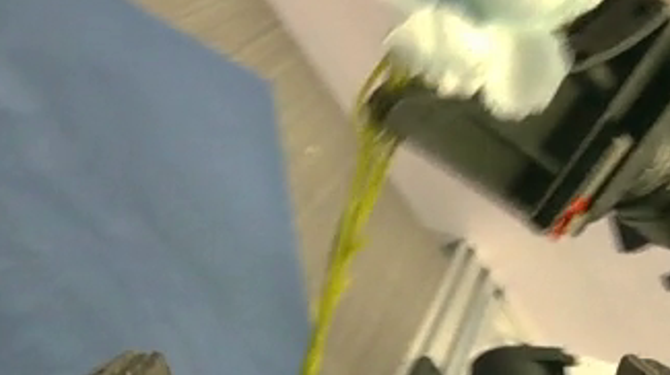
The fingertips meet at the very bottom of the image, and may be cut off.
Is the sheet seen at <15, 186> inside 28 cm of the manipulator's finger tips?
no
